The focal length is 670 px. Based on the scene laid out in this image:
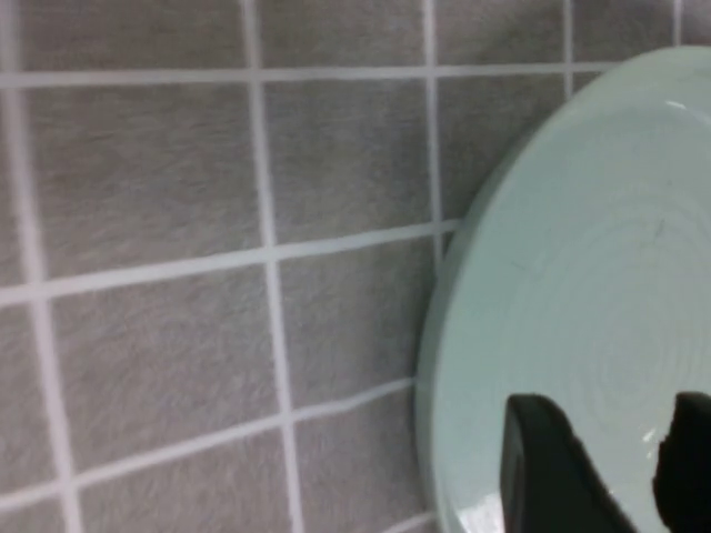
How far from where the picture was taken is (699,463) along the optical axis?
4.05 inches

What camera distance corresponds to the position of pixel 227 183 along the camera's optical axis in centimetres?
15.1

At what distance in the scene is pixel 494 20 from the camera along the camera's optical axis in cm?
18.2

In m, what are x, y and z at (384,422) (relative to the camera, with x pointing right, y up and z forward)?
(0.009, -0.039, 0.177)

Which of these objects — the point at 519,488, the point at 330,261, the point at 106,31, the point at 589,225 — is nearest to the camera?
the point at 519,488

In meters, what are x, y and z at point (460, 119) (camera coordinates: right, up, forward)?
(0.029, 0.042, 0.179)

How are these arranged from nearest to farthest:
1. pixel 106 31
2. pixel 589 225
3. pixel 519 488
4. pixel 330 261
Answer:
pixel 519 488 → pixel 106 31 → pixel 330 261 → pixel 589 225

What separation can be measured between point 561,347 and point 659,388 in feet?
0.169

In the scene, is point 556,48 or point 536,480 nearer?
point 536,480

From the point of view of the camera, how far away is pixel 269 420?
161 mm

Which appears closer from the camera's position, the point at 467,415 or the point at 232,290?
the point at 232,290

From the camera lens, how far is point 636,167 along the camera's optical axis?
21.3 centimetres

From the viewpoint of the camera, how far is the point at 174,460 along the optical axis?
0.151m

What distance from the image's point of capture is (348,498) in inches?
6.85

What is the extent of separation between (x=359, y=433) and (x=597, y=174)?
107 mm

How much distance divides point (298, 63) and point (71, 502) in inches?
4.26

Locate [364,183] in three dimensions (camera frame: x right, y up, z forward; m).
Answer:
(0.003, 0.023, 0.167)

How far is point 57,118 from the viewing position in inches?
5.25

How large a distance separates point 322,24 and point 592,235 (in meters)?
0.105

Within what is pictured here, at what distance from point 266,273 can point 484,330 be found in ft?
0.226

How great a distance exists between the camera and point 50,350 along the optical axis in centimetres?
13.6

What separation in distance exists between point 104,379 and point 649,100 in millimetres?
177

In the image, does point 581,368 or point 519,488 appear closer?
point 519,488
